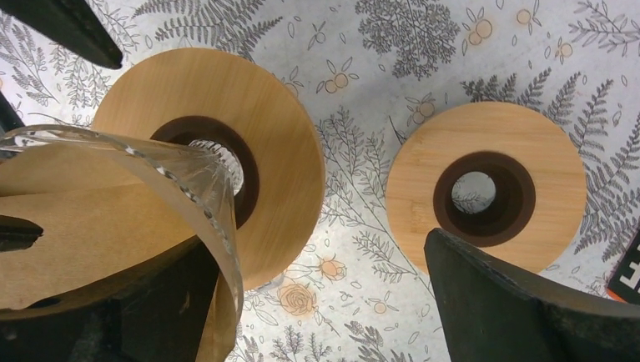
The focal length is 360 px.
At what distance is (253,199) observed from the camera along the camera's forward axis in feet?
0.563

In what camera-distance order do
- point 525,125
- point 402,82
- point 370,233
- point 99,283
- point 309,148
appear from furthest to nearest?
point 370,233 > point 402,82 > point 525,125 > point 309,148 > point 99,283

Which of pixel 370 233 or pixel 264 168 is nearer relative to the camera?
pixel 264 168

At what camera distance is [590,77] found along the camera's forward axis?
0.225 metres

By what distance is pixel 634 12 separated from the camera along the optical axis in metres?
0.216

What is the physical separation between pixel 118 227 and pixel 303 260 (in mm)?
154

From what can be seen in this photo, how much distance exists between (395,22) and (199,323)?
0.693 feet

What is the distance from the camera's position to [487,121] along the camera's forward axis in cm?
21.5

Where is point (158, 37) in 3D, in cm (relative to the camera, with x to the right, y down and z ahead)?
(-11.7, -10.4, 26.4)

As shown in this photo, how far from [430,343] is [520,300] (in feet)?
0.727

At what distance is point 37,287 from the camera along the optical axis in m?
0.131

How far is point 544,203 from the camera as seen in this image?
8.54 inches

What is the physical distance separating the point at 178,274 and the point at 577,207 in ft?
0.742

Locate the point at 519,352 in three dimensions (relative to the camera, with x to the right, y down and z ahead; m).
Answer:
(0.044, 0.037, 0.076)

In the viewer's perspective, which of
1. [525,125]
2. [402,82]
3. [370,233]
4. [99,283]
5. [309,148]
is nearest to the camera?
[99,283]

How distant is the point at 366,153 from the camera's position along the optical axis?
0.834 feet

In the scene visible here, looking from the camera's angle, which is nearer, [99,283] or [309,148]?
[99,283]

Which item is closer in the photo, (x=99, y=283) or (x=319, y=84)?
(x=99, y=283)

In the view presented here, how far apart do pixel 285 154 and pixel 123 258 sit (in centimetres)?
8.0

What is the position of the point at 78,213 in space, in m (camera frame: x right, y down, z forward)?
(-0.091, 0.012, 0.135)

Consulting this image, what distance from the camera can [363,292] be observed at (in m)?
0.272

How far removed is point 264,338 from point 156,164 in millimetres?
235

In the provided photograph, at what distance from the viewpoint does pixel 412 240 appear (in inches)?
9.19
